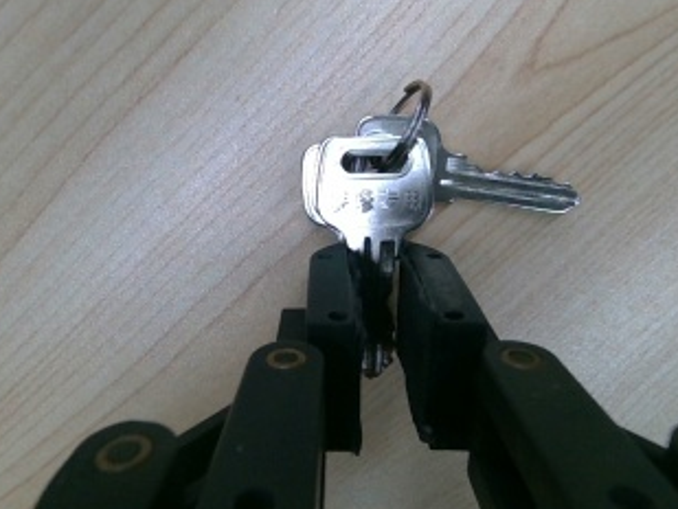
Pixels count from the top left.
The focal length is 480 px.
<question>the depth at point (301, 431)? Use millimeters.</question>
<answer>Estimated at 57 millimeters.</answer>
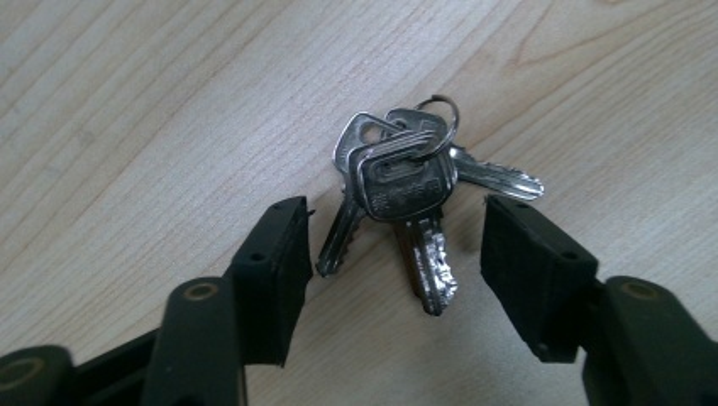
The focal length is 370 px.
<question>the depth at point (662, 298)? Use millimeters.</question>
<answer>Estimated at 62 millimeters.</answer>
